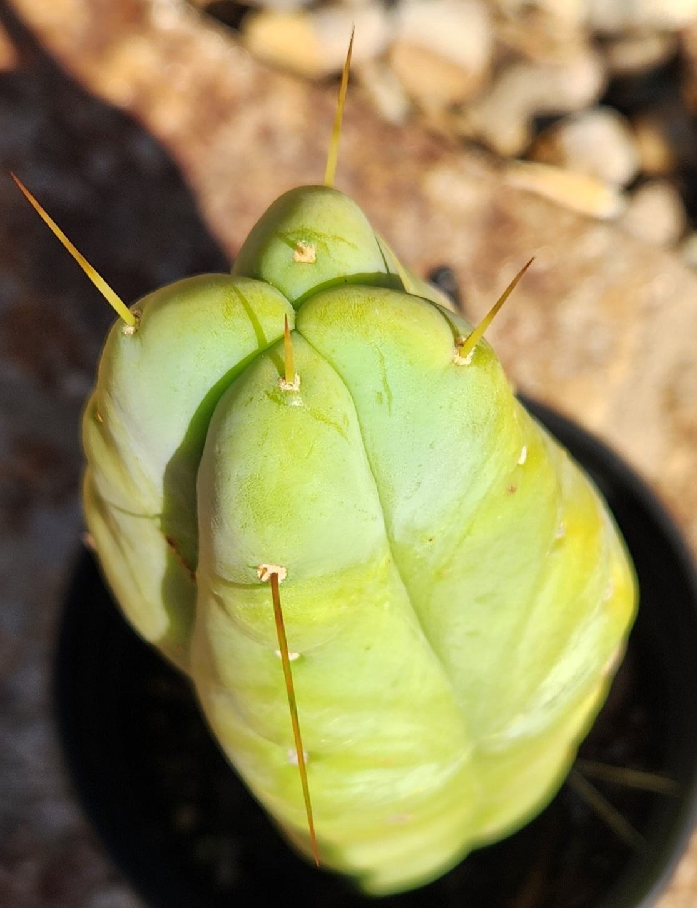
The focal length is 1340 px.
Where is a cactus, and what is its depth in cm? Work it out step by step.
Location: (354, 545)
Opposite edges: (32, 203), (495, 835)
Span in pixels = sqrt((495 - 32)^2 + (835 - 203)^2) = 783 px
Actual span ≈ 10.5 cm
Distance = focal length * actual span / span in pixels = 1340 * 10.5 / 783 = 18.0 cm
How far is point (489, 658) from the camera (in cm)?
19.6
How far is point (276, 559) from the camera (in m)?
0.16
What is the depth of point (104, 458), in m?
0.18
